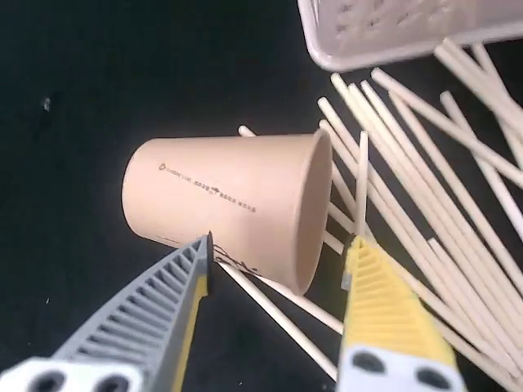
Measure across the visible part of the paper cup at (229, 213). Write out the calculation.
True span ≈ 9.4 cm
Edges: (123, 213), (327, 213)
Apparent span = 327 - 123 = 204 px
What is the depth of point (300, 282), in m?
0.150
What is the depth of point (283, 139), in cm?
15.6
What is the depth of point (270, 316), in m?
0.202
